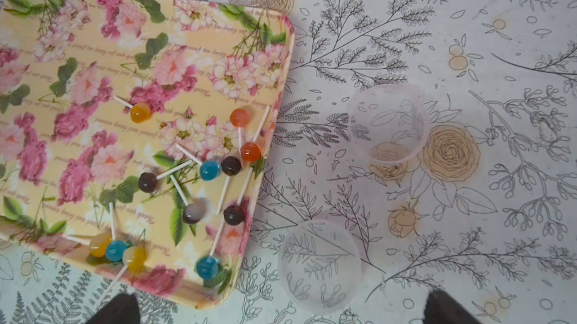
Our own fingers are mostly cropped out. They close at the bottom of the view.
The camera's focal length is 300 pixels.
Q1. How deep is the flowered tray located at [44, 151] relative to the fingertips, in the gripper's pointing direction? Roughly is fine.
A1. Estimated 17 cm.

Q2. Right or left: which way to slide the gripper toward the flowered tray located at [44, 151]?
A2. Hmm, left.

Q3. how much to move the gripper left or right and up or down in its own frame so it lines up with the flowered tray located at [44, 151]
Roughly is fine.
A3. It's 21 cm to the left and 4 cm down.

